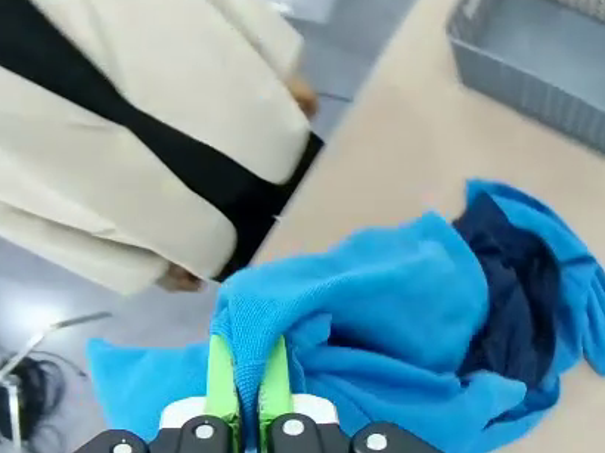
> Which is at less depth: pixel 546,3 or pixel 11,427?
pixel 546,3
> Which is at less depth: pixel 444,154 or pixel 6,343?
pixel 444,154
> Which is at less depth: pixel 61,65 or pixel 109,329?
pixel 61,65
> Depth to pixel 112,81, please. Round it. Spell it out.
fifty-four centimetres
> From pixel 11,427, how far is pixel 61,65? Round it. Spell it out.
one hundred ninety-five centimetres
> Measure how far pixel 112,81 and pixel 6,343 are from each other. Round it. Spell it out.
one hundred ninety-one centimetres
